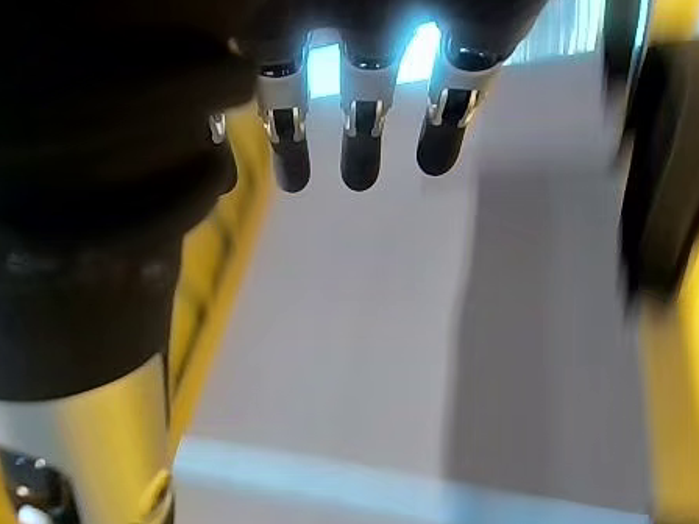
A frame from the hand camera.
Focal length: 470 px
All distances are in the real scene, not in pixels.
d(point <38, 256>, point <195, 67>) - 1.1 inches
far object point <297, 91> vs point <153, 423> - point <297, 91>
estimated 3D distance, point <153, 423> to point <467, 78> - 4.7 inches
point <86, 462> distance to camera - 3.2 inches
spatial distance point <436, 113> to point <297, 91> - 1.9 inches
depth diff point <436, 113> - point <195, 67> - 4.1 inches
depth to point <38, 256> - 2.0 inches
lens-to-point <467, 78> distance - 5.4 inches
